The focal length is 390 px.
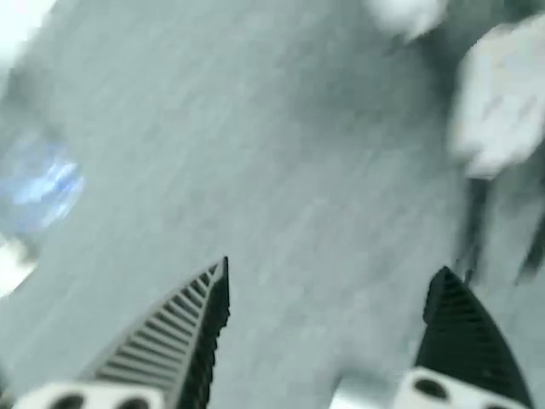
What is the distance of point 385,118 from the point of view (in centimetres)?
18.1

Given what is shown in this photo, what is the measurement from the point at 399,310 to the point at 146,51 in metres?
0.204

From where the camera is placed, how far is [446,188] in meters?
0.175

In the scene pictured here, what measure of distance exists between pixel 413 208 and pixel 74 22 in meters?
0.249

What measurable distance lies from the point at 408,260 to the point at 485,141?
0.206ft

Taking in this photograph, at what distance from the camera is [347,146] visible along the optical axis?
189 millimetres

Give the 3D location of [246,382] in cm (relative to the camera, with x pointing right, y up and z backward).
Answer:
(-1.0, -10.6, -22.8)

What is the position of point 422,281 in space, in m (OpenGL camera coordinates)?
(0.076, -0.039, -0.187)

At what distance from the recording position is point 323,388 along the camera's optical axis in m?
0.210

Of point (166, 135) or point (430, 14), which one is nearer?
point (430, 14)

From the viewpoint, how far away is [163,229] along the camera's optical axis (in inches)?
9.37

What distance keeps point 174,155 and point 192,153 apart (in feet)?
0.042

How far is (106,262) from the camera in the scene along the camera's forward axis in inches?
10.35

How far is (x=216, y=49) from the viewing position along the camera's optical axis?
211 millimetres

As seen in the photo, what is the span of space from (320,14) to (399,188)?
0.093 metres

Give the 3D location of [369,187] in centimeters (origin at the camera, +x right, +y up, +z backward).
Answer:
(5.1, 0.7, -18.8)

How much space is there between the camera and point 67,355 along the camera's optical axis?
29.2 centimetres

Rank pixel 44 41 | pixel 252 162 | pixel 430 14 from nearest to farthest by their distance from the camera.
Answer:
pixel 430 14 < pixel 252 162 < pixel 44 41

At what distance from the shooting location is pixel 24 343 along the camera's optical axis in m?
0.306

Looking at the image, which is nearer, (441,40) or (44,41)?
(441,40)

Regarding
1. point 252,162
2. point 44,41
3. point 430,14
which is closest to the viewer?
point 430,14

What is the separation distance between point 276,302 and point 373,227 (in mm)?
68
